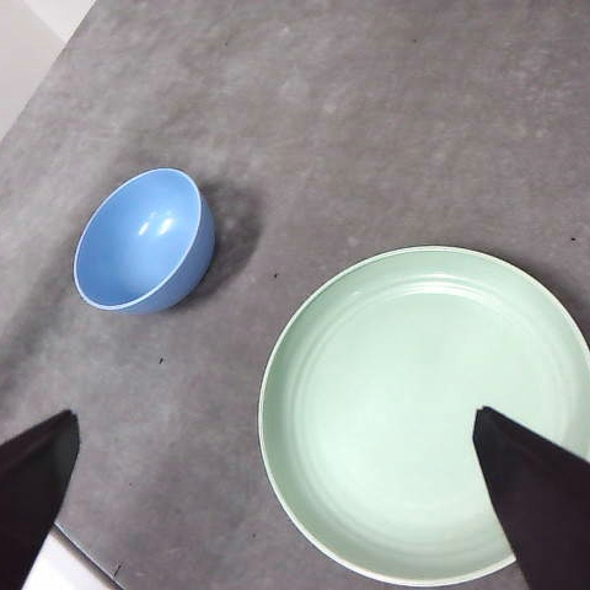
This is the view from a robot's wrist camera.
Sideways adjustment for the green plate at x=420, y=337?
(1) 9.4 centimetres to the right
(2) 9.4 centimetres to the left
1
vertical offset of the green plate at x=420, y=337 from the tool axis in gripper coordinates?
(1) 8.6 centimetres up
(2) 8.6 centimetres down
2
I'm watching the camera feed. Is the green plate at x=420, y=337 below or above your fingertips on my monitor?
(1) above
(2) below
1
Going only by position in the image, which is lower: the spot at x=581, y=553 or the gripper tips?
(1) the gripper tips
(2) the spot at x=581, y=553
2
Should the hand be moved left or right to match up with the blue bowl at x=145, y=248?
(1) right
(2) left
2
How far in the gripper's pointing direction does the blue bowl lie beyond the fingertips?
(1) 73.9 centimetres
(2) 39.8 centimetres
2
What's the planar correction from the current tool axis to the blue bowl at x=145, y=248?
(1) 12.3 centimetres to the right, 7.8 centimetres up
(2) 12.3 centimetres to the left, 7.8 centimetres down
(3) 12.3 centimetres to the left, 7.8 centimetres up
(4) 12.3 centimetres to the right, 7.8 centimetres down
2
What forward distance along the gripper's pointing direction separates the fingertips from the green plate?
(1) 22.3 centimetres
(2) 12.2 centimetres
1
